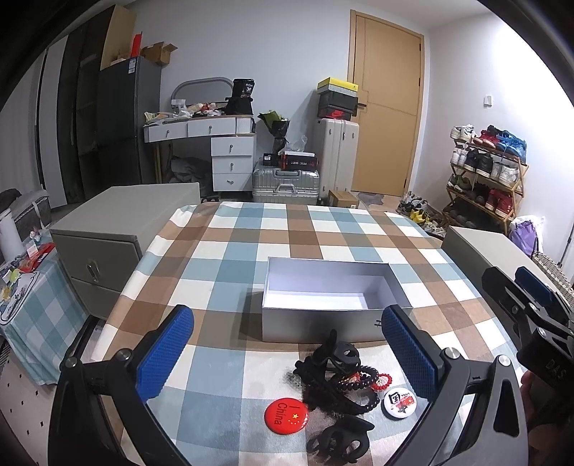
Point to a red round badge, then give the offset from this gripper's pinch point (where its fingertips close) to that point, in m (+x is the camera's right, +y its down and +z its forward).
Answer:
[287, 413], offset (0.000, 0.130, 0.041)

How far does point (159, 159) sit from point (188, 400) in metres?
2.016

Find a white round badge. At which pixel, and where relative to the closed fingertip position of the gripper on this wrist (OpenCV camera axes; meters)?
(399, 401), offset (0.124, 0.138, 0.045)

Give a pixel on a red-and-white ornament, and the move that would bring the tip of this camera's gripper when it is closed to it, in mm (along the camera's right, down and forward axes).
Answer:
(383, 380), offset (101, 108, 54)

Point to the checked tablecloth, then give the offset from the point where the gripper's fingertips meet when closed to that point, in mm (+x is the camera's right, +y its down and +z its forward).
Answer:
(222, 258), offset (-120, -11, 268)

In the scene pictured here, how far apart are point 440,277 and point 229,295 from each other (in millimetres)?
415

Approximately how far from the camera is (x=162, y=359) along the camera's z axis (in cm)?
6.9

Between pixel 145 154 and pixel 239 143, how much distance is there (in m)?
0.887

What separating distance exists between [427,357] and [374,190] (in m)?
2.518

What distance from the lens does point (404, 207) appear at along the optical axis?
1.777m

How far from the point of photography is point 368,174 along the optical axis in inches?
86.89

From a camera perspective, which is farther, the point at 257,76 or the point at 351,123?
the point at 257,76

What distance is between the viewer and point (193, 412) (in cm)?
16.2

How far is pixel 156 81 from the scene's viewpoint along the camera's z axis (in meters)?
1.405

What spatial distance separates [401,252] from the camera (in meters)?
0.459

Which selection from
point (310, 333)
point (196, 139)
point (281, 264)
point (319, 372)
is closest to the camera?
point (319, 372)

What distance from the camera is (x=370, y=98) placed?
1.754m

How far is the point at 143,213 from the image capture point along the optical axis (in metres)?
0.446

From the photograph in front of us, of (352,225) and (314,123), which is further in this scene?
(314,123)

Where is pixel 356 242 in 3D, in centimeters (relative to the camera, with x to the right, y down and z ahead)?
(15.6, -0.5, 48.2)

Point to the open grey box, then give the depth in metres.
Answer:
(323,324), 0.235 metres

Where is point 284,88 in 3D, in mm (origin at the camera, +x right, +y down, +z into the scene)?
(-27, -1462, 1689)
